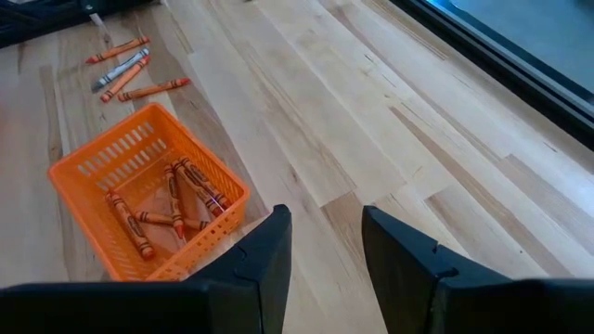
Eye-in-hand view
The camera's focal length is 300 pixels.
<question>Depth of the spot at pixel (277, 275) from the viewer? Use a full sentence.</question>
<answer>From where the picture was taken, the spot at pixel (277, 275) is about 7.3 centimeters away.</answer>
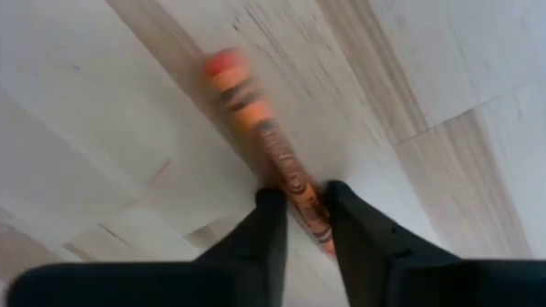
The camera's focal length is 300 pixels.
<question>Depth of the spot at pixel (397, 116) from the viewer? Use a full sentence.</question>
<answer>From where the picture was taken, the spot at pixel (397, 116) is about 9.6 centimeters away.</answer>
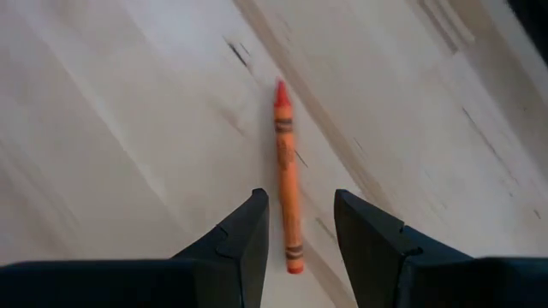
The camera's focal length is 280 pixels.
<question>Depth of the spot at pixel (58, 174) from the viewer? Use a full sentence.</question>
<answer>From where the picture was taken, the spot at pixel (58, 174) is about 14.5 centimeters away.</answer>
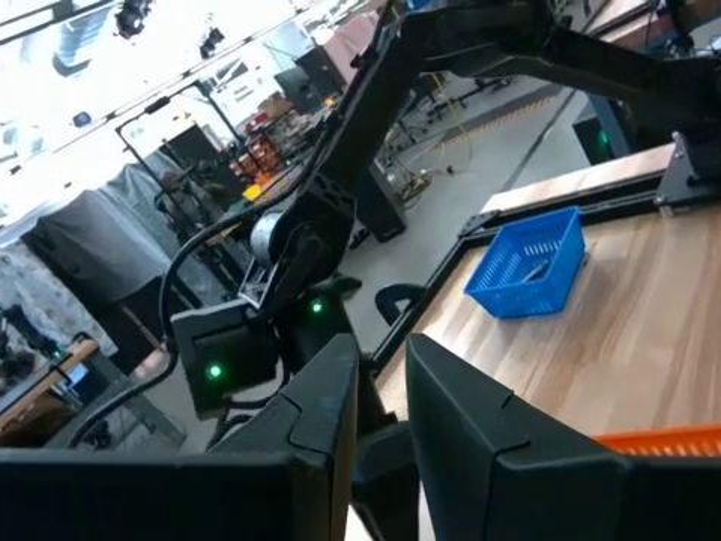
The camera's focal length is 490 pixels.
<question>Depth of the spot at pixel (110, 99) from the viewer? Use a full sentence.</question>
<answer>From where the picture was taken, the spot at pixel (110, 99) is about 442.9 centimeters away.</answer>
